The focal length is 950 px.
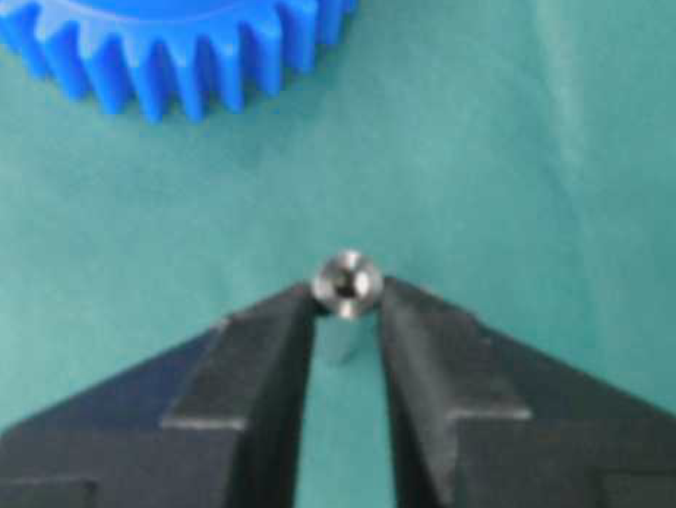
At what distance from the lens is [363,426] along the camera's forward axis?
19.4 cm

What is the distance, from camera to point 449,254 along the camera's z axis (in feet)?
0.672

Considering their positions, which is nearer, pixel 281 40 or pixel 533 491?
pixel 533 491

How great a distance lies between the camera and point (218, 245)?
203mm

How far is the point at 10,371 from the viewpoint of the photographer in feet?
0.634

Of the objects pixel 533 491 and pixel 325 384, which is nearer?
pixel 533 491

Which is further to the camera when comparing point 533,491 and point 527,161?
point 527,161

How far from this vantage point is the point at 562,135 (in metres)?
0.214

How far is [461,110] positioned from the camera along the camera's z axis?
214 mm

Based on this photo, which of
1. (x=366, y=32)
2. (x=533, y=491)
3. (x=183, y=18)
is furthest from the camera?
(x=366, y=32)

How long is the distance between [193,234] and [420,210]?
4.9cm

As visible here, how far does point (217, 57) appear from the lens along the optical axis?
0.621 ft

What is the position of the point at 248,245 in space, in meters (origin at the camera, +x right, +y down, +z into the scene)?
(-0.019, -0.002, 0.203)

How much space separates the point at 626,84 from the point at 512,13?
3.1 cm

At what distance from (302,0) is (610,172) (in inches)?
3.11

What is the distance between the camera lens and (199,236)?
0.667 feet

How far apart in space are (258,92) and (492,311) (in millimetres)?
70

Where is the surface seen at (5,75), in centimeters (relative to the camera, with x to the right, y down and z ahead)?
(-7.3, -3.9, 21.1)

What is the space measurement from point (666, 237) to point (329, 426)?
0.278 feet

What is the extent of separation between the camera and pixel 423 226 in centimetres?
20.6

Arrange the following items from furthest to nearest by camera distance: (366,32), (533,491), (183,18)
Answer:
1. (366,32)
2. (183,18)
3. (533,491)

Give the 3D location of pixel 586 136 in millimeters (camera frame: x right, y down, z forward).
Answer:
(56, -26, 214)
